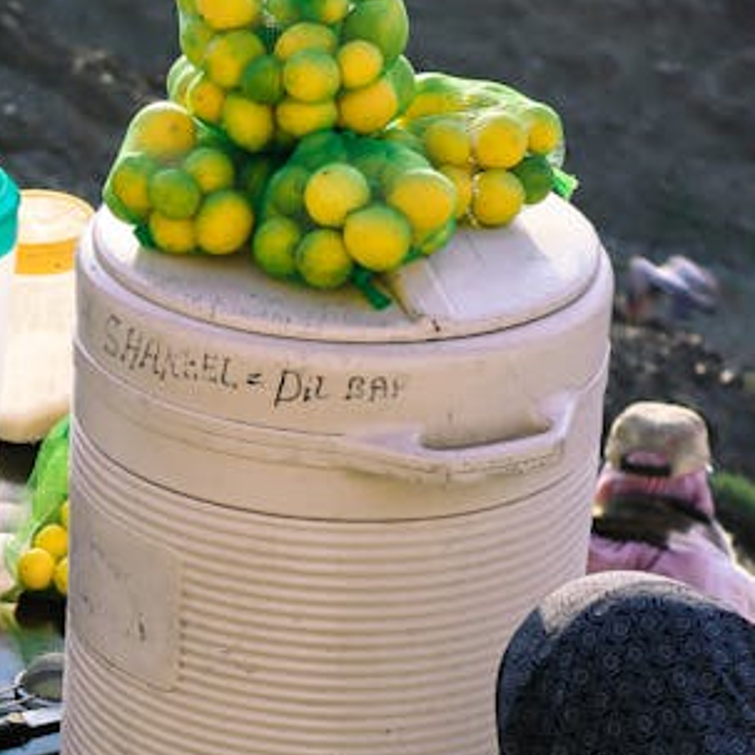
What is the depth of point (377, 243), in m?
2.342
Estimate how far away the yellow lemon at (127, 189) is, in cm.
245.3
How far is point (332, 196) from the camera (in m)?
2.355
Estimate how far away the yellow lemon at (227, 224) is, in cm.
243.8
